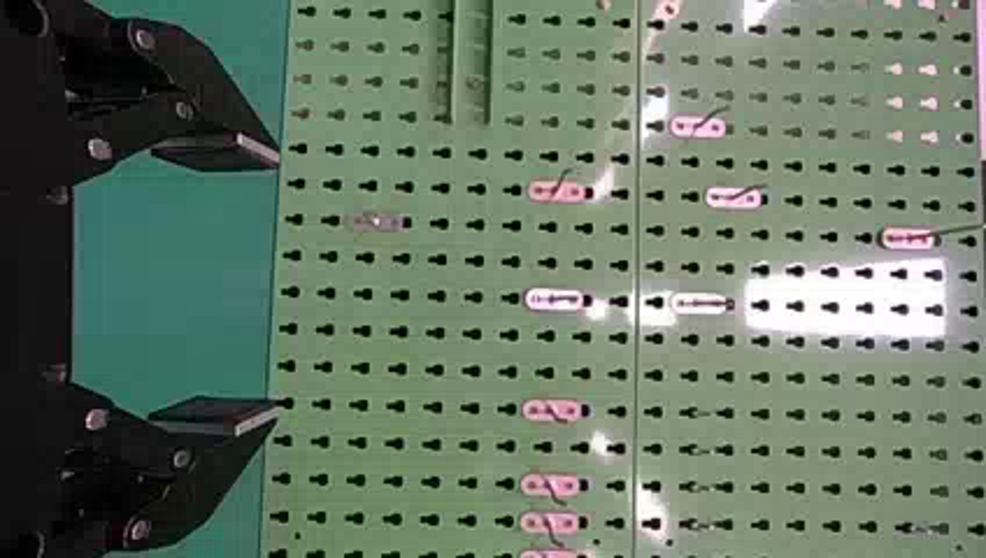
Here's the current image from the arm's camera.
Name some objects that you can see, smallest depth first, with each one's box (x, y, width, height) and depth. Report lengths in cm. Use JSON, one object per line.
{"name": "pink pegboard hook", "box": [521, 512, 60, 23], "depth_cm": 69.8}
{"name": "pink pegboard hook", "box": [521, 474, 60, 26], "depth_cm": 70.1}
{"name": "pink pegboard hook", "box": [523, 400, 61, 23], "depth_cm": 70.7}
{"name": "pink pegboard hook", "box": [523, 288, 68, 26], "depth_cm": 71.4}
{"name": "green metal pegboard", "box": [265, 0, 721, 558], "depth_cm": 71.8}
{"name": "pink pegboard hook", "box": [670, 293, 65, 23], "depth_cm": 71.8}
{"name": "pink pegboard hook", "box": [528, 179, 65, 26], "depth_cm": 72.4}
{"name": "pink pegboard hook", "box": [705, 186, 60, 23], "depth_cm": 72.8}
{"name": "pink pegboard hook", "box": [879, 228, 60, 23], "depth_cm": 72.8}
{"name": "pink pegboard hook", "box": [670, 116, 58, 24], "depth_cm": 73.2}

